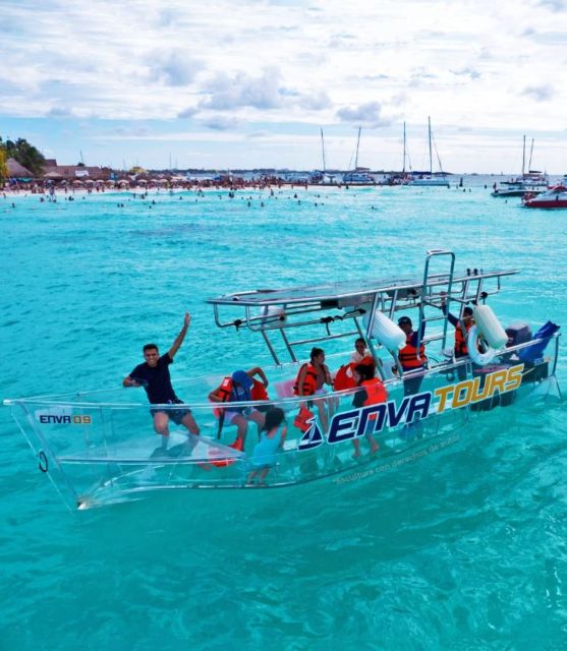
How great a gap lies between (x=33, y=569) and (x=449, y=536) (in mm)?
5309

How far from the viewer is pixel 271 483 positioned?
814cm

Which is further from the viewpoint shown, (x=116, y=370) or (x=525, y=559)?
(x=116, y=370)

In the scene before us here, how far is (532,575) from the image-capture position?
7246 millimetres

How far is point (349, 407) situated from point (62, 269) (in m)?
27.9

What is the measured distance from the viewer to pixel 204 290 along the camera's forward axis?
26.9 metres

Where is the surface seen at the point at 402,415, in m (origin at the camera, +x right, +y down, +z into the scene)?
(1.73, 1.31, 8.77)

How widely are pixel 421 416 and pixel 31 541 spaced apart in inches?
225

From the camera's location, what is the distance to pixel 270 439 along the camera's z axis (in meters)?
8.02

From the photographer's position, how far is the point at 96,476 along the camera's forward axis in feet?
25.6

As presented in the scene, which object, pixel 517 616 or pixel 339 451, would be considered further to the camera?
pixel 339 451

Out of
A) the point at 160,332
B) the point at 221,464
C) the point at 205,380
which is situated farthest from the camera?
the point at 160,332

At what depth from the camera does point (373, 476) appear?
9.22 m

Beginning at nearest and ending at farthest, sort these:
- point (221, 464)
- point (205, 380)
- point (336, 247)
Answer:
point (221, 464) → point (205, 380) → point (336, 247)

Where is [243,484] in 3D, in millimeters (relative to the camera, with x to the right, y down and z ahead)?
(-531, 2130, 8078)

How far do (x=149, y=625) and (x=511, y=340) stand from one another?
26.2 ft

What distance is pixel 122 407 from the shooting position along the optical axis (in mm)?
7457

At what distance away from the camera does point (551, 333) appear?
11.1 metres

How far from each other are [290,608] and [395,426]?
3069 millimetres

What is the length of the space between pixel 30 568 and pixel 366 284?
6169 mm

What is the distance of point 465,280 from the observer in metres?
9.83

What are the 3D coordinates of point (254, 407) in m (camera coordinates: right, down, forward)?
(-0.38, 1.09, 8.01)
